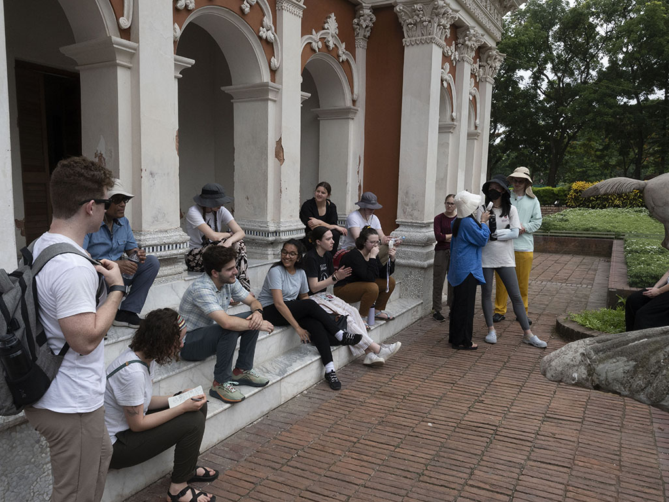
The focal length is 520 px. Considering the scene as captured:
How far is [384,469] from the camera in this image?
11.8 feet

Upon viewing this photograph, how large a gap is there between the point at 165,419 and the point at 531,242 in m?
5.36

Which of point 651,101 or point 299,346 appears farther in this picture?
point 651,101

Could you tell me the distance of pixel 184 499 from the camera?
309 centimetres

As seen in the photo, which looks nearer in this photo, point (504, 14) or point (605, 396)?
point (605, 396)

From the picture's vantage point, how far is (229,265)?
3.96 metres

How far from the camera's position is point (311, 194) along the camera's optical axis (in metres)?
10.1

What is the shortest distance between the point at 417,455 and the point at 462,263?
285cm

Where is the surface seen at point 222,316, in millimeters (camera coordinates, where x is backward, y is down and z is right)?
(-3872, 489, -835)

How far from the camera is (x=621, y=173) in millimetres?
37142

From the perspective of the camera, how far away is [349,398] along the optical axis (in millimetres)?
4765

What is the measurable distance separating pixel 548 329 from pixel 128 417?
19.0ft

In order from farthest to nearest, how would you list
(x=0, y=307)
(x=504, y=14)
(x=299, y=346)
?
(x=504, y=14) → (x=299, y=346) → (x=0, y=307)

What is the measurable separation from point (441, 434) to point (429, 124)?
5200mm

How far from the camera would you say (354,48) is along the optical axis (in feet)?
27.5

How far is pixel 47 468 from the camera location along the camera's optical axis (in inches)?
116

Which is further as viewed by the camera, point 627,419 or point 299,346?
point 299,346

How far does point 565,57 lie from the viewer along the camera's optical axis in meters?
28.8

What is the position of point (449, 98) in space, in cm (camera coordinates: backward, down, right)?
(-985, -291, 220)

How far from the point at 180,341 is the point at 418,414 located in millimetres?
2354

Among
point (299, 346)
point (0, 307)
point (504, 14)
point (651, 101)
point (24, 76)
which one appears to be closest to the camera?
point (0, 307)

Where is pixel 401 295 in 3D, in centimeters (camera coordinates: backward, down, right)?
(-793, 68, 102)

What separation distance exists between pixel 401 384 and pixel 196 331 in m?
2.18
